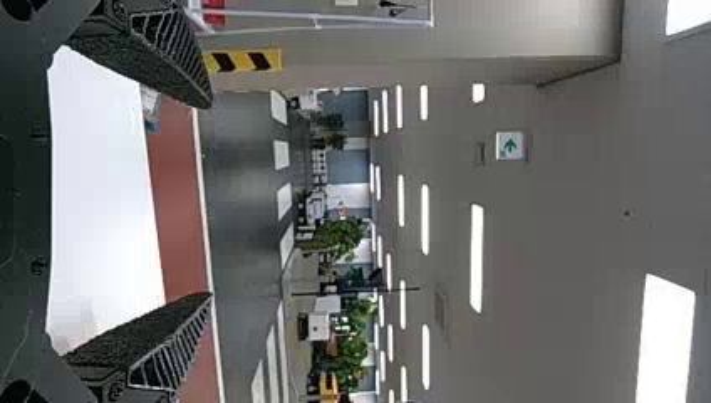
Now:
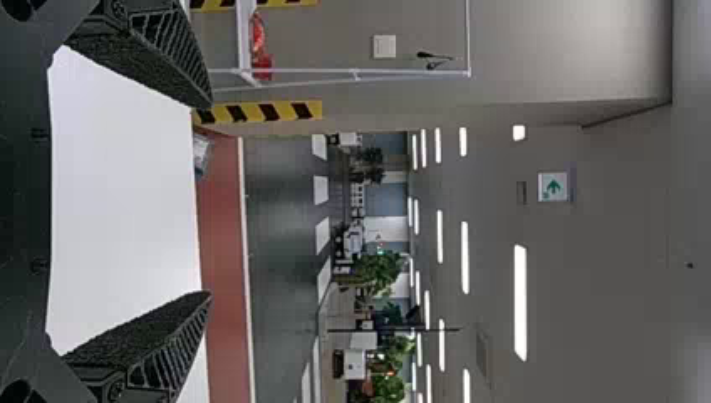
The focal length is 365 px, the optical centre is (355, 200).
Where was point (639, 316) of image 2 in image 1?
[582, 263]
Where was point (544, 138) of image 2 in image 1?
[502, 99]
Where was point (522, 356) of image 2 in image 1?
[477, 309]
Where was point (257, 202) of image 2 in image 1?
[214, 163]
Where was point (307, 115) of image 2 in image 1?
[265, 65]
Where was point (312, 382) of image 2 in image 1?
[277, 344]
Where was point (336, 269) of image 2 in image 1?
[299, 235]
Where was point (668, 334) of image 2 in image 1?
[605, 277]
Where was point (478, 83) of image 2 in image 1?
[441, 34]
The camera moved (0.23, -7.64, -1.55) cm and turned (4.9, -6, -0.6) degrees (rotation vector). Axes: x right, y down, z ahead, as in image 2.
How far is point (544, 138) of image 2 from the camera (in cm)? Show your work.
In image 1: (502, 99)
Lens distortion: small
With the camera's turn undone = (502, 99) rotated by (-4.9, 6, 0.6) degrees = (546, 130)
Shift in y = 130 - 138 = -8 px, too small to triangulate
Depth ≈ 337.9 cm
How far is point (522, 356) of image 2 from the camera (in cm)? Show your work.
In image 1: (477, 309)
Lens distortion: small
With the camera's turn undone = (477, 309) rotated by (-4.9, 6, 0.6) degrees = (524, 351)
Shift in y = 351 - 356 = -5 px, too small to triangulate
Depth ≈ 396.8 cm
